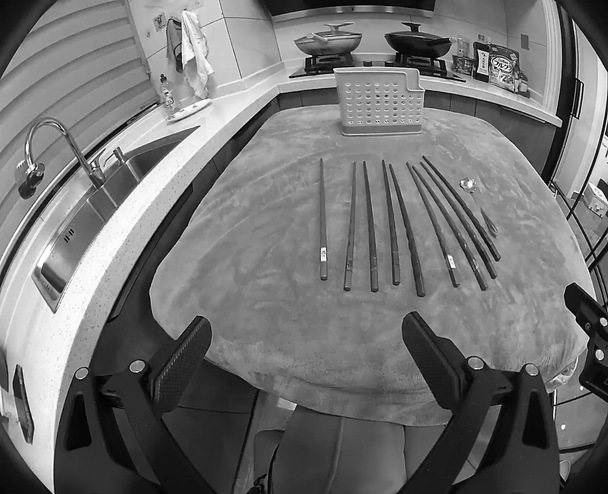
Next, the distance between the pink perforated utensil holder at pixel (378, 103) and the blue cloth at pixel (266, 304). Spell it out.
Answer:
Forty-three centimetres.
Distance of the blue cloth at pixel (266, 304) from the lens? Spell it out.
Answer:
Twenty-four centimetres.
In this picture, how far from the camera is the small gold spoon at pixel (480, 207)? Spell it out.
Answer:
Twenty-eight centimetres.
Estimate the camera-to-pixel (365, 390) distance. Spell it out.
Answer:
Nineteen centimetres.
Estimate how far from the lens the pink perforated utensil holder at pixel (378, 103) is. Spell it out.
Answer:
Thirty-nine centimetres.
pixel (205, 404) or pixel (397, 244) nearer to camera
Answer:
Pixel (397, 244).
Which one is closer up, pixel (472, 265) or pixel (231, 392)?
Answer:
Pixel (472, 265).
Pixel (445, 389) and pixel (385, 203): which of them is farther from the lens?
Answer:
Pixel (385, 203).
